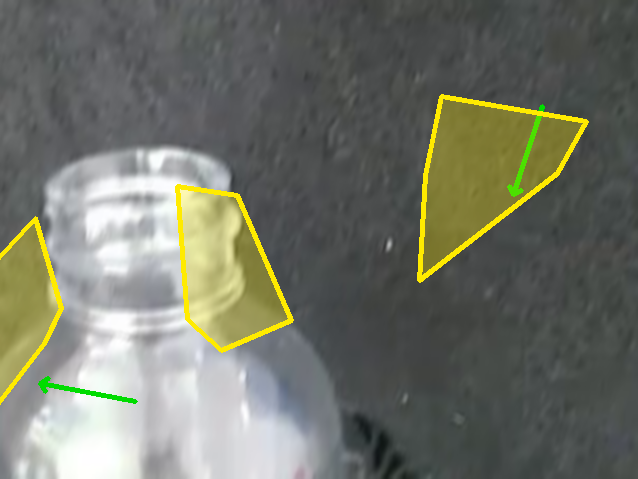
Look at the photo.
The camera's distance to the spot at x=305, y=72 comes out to 14.9 centimetres.
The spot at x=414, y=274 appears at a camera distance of 15.3 centimetres.
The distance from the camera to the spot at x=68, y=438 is 10.1 centimetres.
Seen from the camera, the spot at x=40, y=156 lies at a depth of 14.5 centimetres.
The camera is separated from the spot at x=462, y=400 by 15.5 centimetres.
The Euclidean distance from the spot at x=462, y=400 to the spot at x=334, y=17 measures 6.3 centimetres.
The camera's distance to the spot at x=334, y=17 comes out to 14.9 centimetres.
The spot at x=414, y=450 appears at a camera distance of 15.4 centimetres.
